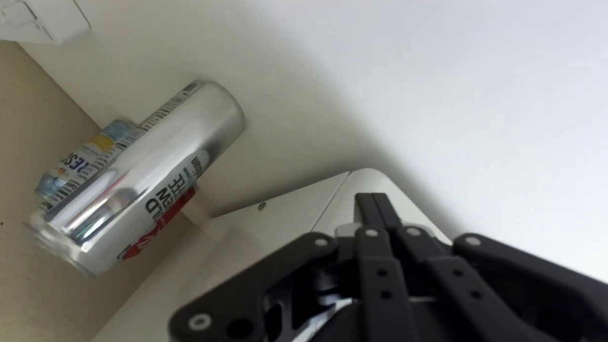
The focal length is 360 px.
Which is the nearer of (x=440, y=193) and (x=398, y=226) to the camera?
(x=398, y=226)

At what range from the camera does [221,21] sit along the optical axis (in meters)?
0.226

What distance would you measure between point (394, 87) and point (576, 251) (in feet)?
0.447

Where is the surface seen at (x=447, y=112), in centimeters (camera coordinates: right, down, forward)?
(7.3, -3.0, 18.3)

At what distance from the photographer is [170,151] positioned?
0.797 feet

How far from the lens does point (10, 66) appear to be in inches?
17.35

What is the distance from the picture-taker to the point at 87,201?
0.213 metres

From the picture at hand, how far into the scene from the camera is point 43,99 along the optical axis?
0.454m

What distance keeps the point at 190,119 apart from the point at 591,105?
225 mm

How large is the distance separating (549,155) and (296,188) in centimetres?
19.8

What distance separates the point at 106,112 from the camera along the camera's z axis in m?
0.435

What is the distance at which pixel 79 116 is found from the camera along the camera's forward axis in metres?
0.471

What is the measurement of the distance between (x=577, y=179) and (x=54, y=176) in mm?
448

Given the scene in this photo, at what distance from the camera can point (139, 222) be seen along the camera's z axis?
23.0 cm

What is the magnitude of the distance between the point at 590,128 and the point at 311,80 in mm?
139

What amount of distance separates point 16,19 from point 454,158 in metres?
0.341

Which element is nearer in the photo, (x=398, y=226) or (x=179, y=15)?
(x=398, y=226)

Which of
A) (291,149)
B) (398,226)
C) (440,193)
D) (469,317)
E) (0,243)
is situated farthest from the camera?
(0,243)

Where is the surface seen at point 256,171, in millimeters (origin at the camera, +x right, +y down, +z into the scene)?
(-45, 0, 342)

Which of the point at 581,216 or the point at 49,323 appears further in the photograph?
the point at 49,323

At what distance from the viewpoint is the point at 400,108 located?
19.7 centimetres

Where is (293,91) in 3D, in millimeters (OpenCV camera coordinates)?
(-7, -52, 236)

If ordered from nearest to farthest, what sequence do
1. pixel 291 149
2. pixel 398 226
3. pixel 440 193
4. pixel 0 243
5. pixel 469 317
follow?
pixel 469 317 → pixel 398 226 → pixel 440 193 → pixel 291 149 → pixel 0 243
